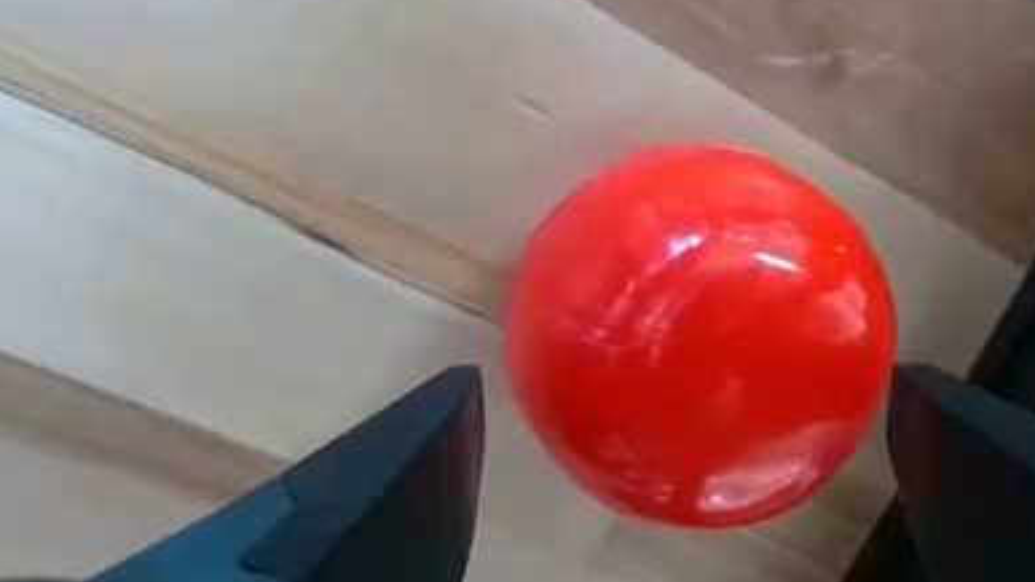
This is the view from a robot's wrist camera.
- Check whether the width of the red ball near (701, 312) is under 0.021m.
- No.
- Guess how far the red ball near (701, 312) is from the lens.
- 4.1in.
